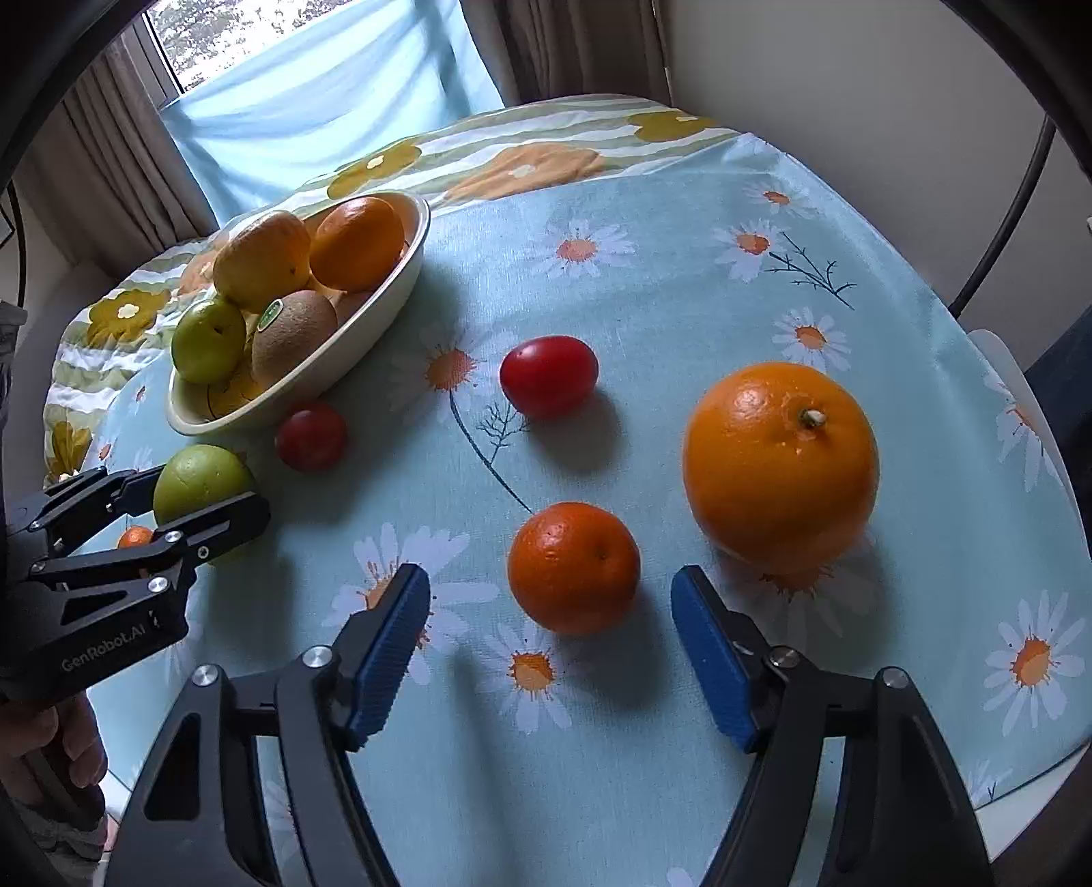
If the large orange at (358, 241) were exchanged with the cherry tomato at (547, 374), would the large orange at (358, 241) have to travel rightward in the camera's view?
=> yes
To push the bowl at (362, 331) off the nearer of the photo's left and right edges, which side of it do I poke, left or right?
=> right
With a barrier placed midway between the large orange at (358, 241) and the cherry tomato at (547, 374), which side of it in the image, left or right, would the arm reach to grab the cherry tomato at (547, 374)?
=> right
